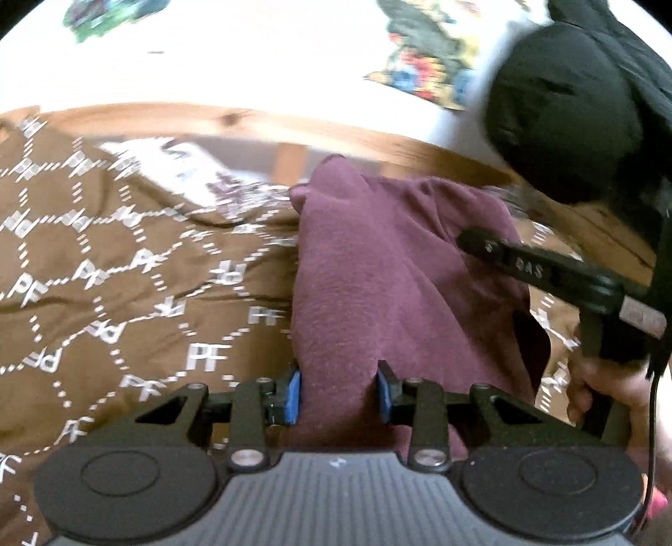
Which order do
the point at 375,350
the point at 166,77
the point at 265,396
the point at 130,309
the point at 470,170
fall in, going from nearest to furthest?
the point at 265,396
the point at 375,350
the point at 130,309
the point at 166,77
the point at 470,170

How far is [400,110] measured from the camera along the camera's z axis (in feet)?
1.71

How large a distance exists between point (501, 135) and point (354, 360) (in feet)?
1.26

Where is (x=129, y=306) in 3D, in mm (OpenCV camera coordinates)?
(-198, 15, 247)

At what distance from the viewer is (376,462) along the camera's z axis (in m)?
0.06

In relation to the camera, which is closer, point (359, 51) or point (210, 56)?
point (210, 56)

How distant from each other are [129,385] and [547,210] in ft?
2.17

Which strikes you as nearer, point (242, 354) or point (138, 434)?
point (138, 434)

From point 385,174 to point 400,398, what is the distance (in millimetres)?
498

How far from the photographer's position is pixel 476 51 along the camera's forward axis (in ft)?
1.51

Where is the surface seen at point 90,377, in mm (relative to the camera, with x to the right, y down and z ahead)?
(-193, 67, 178)

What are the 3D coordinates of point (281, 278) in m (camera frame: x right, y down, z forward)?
(-0.059, -0.013, 0.319)

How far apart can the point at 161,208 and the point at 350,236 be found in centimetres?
29.1

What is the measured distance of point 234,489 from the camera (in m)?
0.05

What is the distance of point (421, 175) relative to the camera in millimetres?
543

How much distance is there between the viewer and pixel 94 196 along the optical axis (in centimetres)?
26.0

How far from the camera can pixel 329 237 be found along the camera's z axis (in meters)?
0.17

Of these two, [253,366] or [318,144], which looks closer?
[253,366]

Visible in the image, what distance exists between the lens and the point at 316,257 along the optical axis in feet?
0.54

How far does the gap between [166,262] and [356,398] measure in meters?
0.27

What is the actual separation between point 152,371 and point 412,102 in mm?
606

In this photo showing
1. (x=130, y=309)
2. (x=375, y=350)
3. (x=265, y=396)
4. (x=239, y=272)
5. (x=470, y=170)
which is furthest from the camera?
(x=470, y=170)

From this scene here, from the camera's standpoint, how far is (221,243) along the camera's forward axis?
32.0 centimetres
